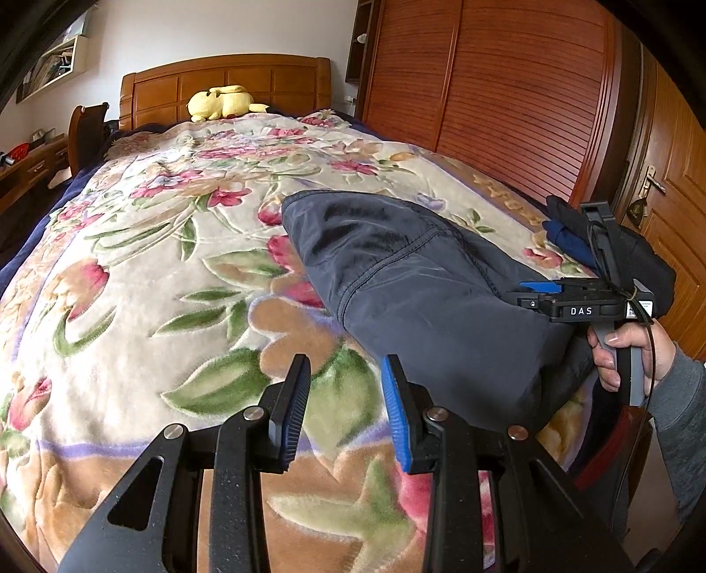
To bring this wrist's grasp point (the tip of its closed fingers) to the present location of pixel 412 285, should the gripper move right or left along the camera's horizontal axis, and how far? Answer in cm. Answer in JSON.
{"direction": "right", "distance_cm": 4.5}

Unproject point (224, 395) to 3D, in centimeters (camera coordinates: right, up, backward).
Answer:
(-9.6, -7.9, -19.0)

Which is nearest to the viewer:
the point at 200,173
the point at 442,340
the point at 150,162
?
the point at 442,340

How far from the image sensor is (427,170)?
26.45 inches

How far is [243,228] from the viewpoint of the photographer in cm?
39.2

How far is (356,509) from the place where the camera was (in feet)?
0.44

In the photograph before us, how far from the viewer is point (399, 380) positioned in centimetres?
9.3

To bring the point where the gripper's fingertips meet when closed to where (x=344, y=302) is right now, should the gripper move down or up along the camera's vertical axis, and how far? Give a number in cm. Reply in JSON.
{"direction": "up", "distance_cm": 3.0}

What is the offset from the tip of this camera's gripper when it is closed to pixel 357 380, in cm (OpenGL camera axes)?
(1.0, -3.5, -8.8)

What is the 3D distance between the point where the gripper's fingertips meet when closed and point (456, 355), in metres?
0.07

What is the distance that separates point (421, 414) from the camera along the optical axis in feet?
0.25

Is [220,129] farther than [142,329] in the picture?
Yes

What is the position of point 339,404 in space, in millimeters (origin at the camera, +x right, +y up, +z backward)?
(-5, -84, -199)

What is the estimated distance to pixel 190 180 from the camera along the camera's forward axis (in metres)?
0.54

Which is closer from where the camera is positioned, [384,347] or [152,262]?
[384,347]

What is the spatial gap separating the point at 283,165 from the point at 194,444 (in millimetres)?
694

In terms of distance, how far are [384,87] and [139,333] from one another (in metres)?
1.56

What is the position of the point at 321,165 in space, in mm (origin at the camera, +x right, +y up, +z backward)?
(-67, 341, -656)

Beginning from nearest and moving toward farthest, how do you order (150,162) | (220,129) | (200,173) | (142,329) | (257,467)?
(257,467) → (142,329) → (200,173) → (150,162) → (220,129)

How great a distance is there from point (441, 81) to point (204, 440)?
1296 mm

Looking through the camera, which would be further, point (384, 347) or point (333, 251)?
point (333, 251)

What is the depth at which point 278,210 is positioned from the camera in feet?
1.46

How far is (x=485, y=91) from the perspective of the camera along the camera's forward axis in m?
0.68

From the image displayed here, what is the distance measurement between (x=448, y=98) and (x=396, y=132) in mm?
388

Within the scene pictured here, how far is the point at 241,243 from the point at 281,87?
1.60 meters

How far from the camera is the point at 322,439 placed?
0.571 ft

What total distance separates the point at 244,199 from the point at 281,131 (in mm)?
793
